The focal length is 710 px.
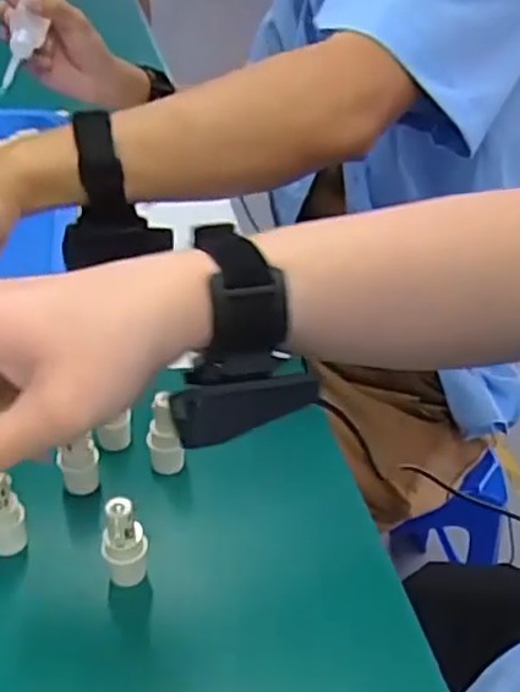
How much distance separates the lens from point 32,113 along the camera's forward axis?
33.76 inches

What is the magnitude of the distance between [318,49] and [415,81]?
0.227 ft

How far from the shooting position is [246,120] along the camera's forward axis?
1.486ft

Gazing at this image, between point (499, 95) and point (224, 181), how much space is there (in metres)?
0.23

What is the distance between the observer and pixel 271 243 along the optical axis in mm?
316

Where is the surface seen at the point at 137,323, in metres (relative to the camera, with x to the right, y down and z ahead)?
(-0.047, -0.008, 0.284)

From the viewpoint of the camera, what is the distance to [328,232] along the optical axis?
32.7cm

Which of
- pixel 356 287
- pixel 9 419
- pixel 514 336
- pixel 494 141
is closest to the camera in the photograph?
pixel 9 419

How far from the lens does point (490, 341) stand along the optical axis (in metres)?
0.36

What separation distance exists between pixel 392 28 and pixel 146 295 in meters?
0.30

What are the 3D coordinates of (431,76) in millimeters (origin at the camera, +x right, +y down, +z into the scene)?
(117, -179, 505)

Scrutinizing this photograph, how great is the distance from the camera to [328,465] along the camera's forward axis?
42.4 centimetres

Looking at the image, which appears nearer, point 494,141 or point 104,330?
point 104,330

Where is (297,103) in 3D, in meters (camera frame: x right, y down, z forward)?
(0.024, -0.146, 0.459)

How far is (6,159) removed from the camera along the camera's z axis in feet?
1.42

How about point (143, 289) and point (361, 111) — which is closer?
point (143, 289)

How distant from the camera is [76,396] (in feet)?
0.89

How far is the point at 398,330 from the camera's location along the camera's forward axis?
1.137ft

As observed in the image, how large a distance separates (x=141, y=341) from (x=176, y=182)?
20.5 centimetres

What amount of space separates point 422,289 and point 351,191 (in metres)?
0.38

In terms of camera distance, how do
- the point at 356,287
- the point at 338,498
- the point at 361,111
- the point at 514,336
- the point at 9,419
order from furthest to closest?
the point at 361,111, the point at 338,498, the point at 514,336, the point at 356,287, the point at 9,419
